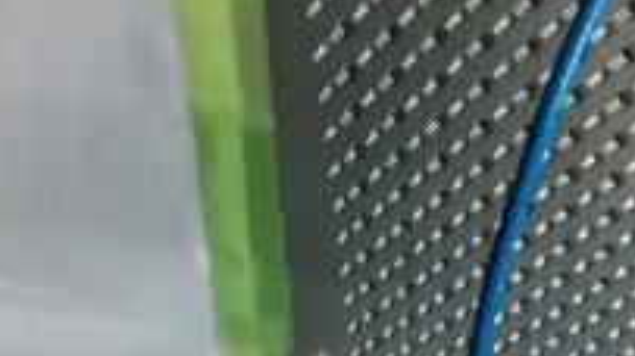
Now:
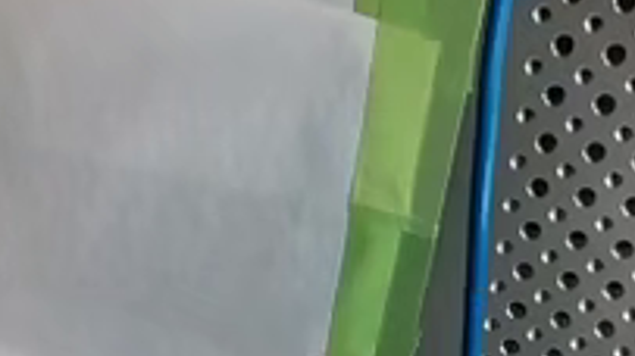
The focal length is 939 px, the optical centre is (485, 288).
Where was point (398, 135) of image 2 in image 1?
[214, 39]
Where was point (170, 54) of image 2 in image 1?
out of view
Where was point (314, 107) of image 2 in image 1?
[134, 20]
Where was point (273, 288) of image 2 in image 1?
[147, 190]
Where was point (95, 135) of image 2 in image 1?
out of view
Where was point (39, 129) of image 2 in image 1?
out of view
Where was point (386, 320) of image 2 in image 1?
[249, 210]
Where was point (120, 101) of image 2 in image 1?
out of view
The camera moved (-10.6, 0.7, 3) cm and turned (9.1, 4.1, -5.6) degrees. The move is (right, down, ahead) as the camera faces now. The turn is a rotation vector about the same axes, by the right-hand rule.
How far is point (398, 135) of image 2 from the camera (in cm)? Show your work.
In image 1: (214, 39)
Lens distortion: small
With the camera's turn undone = (214, 39) rotated by (-9.1, -4.1, 5.6) degrees = (168, 162)
Disparity in x = 168 - 398 = -230 px
Pixels from centre = 168 - 485 = -317 px
Depth = (focal length · move right - pixels from centre · move ahead) / disparity = (939 · (-10.6) - (-317) · 3) / (-230) = (-9953.4 - (-951)) / (-230) = -9002.4 / (-230) = 39.1 cm
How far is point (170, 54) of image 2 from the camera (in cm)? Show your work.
In image 1: out of view, so can't triangulate
Estimated depth ≈ 39.8 cm
